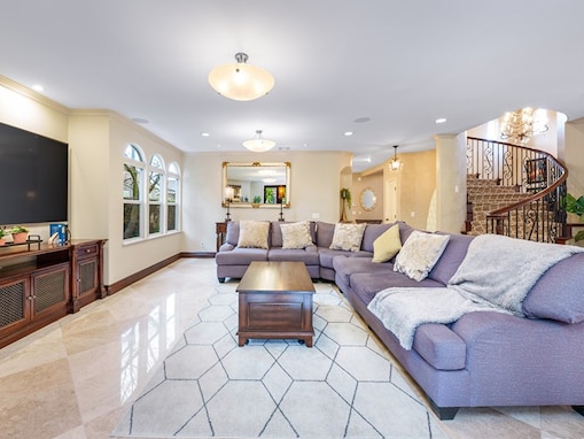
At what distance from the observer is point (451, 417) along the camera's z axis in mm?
1690

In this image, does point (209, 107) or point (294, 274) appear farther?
point (209, 107)

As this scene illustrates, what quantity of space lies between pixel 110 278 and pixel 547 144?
10.8 m

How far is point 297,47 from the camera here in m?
2.25

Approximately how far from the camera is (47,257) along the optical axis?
2.92 meters

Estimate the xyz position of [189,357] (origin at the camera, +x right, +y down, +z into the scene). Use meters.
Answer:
(-0.87, 1.15, 2.20)

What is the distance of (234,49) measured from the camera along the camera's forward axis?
2.24 m

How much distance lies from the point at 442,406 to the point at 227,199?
18.4ft

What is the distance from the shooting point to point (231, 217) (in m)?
6.52

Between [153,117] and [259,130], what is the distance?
1.75 meters

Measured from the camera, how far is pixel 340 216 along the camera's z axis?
683 centimetres

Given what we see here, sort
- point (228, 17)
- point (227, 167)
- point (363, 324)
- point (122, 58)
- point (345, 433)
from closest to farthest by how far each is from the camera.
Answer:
point (345, 433) → point (228, 17) → point (122, 58) → point (363, 324) → point (227, 167)

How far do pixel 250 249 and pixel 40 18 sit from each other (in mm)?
3700

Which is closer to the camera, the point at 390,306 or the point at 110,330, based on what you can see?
the point at 390,306

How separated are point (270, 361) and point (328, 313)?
46.8 inches

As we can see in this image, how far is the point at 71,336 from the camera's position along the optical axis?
2.50m

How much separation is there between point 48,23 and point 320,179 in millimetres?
5434

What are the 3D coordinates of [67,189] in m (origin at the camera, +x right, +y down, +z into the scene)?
(-3.08, -0.42, 3.37)

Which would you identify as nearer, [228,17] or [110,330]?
[228,17]

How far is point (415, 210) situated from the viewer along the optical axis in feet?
23.4

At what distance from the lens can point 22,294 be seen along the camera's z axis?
2396 millimetres

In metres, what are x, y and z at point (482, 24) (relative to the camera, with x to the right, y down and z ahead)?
(1.43, -1.48, 2.07)

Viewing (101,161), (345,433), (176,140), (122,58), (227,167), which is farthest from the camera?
(227,167)
